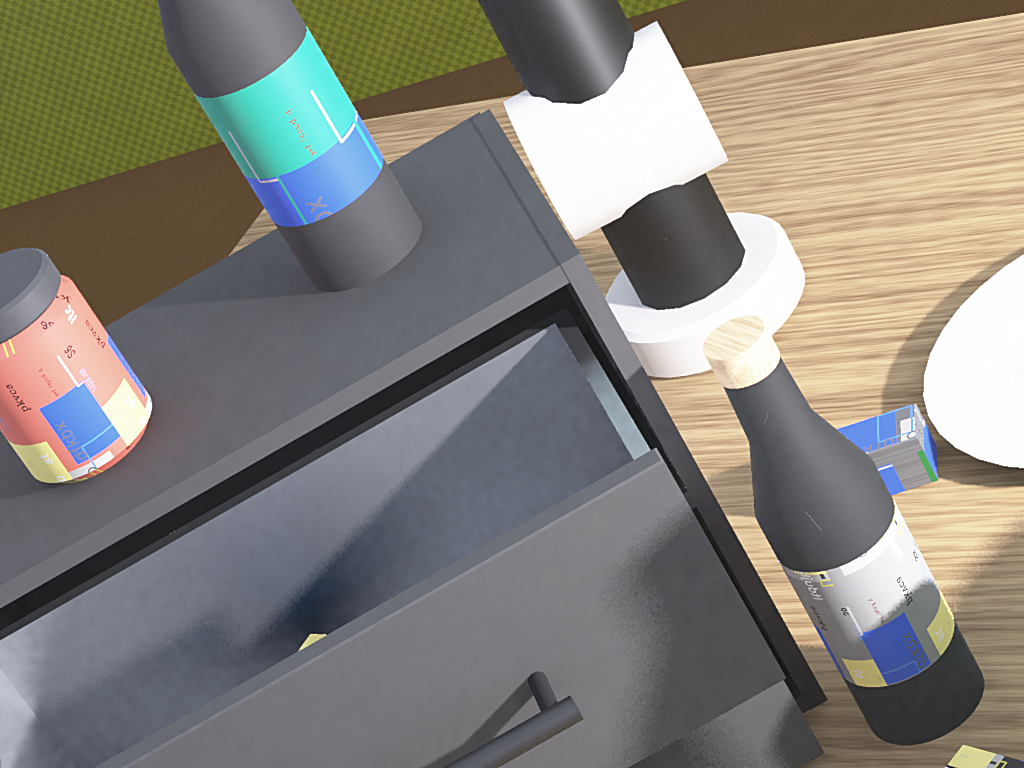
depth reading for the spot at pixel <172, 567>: 131 cm
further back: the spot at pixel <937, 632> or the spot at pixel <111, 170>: The spot at pixel <111, 170>
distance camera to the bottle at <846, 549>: 129 cm
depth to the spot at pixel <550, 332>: 130 cm
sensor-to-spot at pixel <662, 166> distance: 163 cm
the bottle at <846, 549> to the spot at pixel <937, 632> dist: 7 cm
